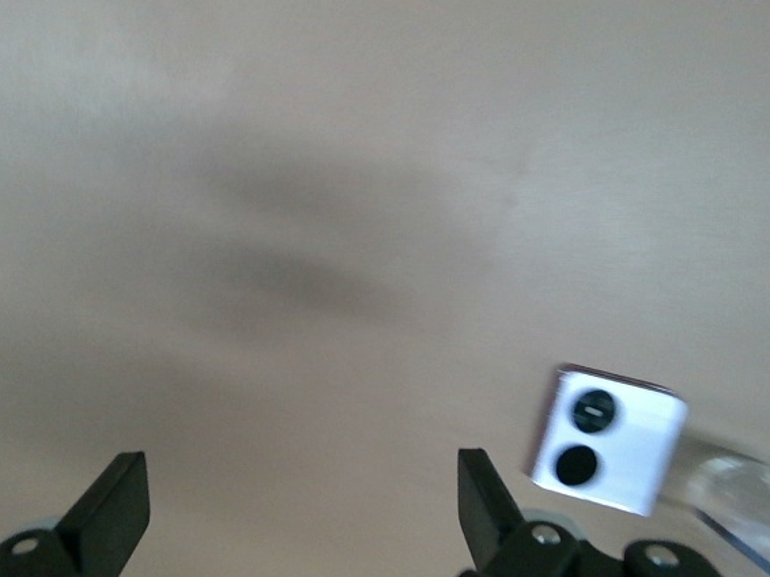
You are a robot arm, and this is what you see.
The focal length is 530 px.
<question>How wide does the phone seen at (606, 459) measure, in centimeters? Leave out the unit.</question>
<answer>8.3</answer>
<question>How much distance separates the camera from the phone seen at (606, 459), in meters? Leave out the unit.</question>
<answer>0.352</answer>
